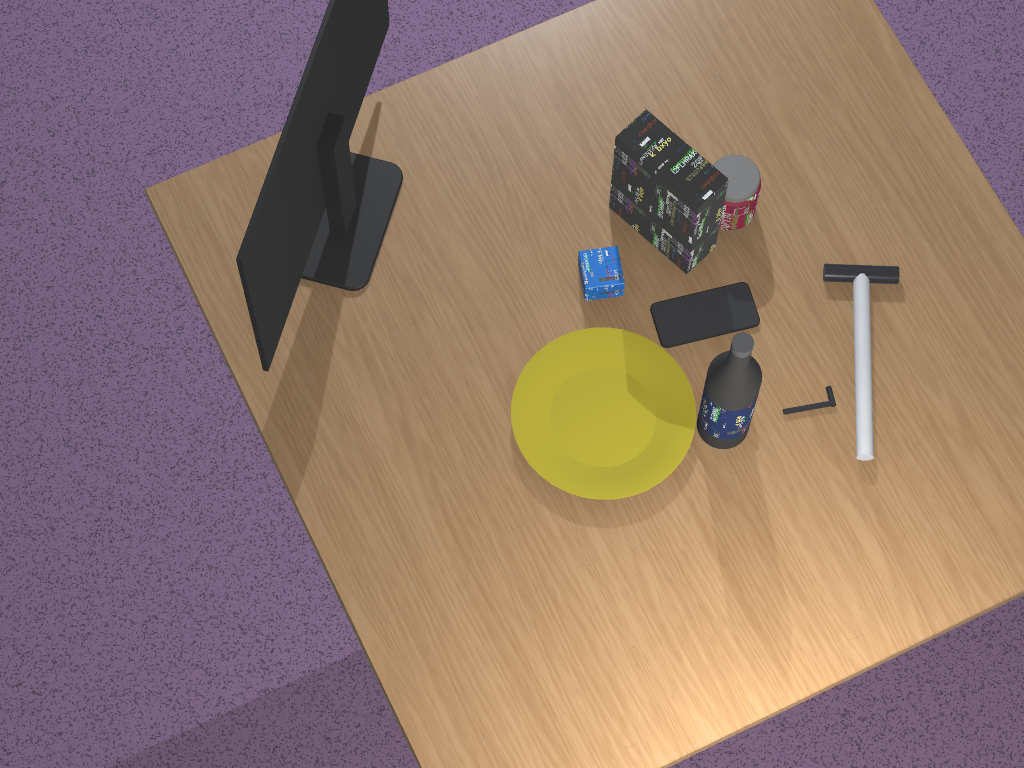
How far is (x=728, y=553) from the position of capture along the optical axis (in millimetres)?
3289

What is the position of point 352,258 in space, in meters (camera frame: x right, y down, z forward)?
(-0.238, -0.187, 3.452)

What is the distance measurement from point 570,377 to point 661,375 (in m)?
0.133

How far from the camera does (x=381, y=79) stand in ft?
14.505

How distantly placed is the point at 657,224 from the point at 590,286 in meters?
0.135

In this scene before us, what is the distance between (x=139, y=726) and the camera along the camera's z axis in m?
3.939

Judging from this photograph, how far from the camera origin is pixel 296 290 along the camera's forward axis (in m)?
3.347

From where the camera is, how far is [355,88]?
339.0cm

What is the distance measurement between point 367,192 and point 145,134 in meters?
1.016

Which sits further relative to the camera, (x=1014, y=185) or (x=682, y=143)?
(x=1014, y=185)

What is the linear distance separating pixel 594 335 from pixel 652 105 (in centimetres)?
40.7

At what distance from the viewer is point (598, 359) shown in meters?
3.394

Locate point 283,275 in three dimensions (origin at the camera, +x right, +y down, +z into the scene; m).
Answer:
(-0.319, -0.152, 3.233)

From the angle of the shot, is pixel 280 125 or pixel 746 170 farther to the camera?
pixel 280 125

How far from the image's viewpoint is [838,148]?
3.538 metres

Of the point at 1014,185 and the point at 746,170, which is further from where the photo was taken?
the point at 1014,185

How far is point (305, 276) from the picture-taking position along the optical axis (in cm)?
344.1
